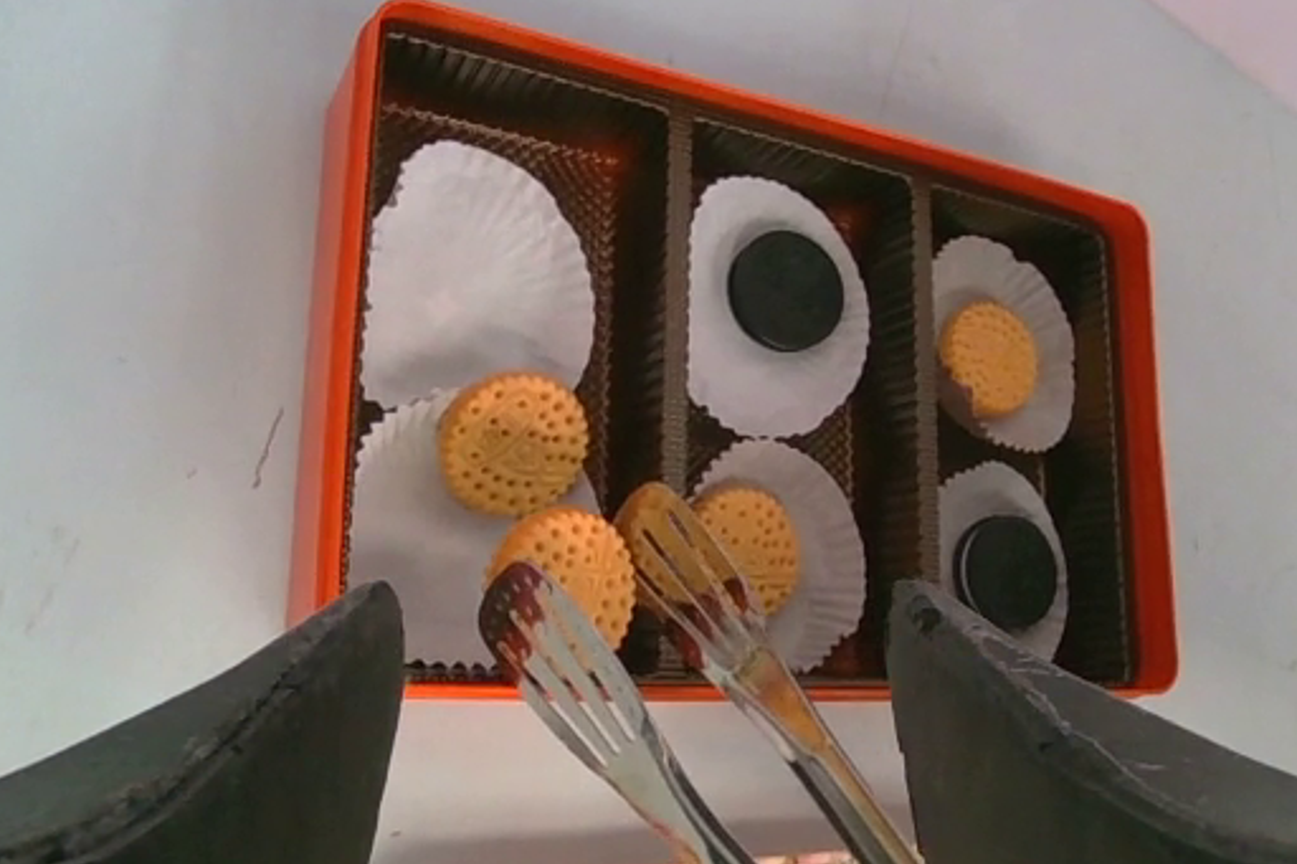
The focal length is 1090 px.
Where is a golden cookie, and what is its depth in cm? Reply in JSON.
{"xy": [518, 421], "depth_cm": 34.9}
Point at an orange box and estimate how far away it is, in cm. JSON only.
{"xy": [457, 74], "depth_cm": 35.9}
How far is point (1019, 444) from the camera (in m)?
0.458
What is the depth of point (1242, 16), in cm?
55.8
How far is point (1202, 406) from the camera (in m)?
0.540
